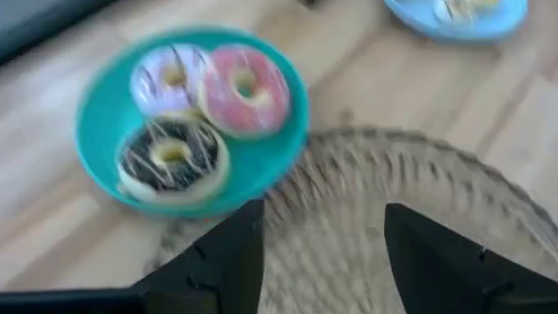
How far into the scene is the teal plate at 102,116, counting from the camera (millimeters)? I'd estimate 333 millimeters.
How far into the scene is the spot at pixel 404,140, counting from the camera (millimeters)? I'd estimate 347 millimeters.
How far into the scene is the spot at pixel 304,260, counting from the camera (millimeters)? I'd estimate 295 millimeters.
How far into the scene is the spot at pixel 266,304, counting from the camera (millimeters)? I'd estimate 280 millimeters.
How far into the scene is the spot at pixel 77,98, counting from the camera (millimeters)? I'd estimate 350 millimeters.
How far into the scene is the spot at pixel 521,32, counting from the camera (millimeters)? I'd estimate 416 millimeters.
